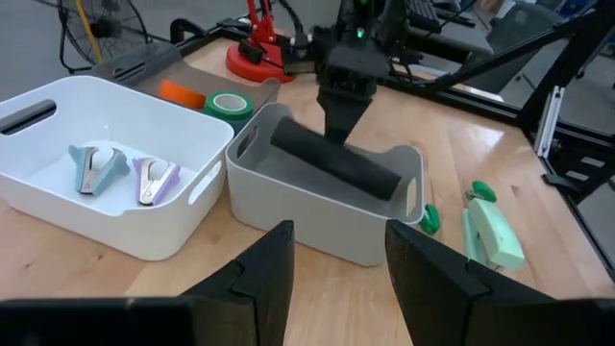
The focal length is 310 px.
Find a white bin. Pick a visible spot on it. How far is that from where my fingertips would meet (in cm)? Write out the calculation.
Where the fingertips would meet: at (338, 230), depth ≈ 11.0 cm
White bin: at (116, 183), depth ≈ 33.1 cm
Ahead = object depth - fingertip depth = 33.1 - 11.0 = 22.1 cm
Right of the fingertips ≈ -21.8 cm
Down from the fingertips ≈ -1.2 cm
Distance = √(ahead² + right² + down²) = √(22.1² + (-21.8)² + (-1.2)²) = 31.1 cm
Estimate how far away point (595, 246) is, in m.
0.43
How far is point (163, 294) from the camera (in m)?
0.26
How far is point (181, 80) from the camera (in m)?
0.47
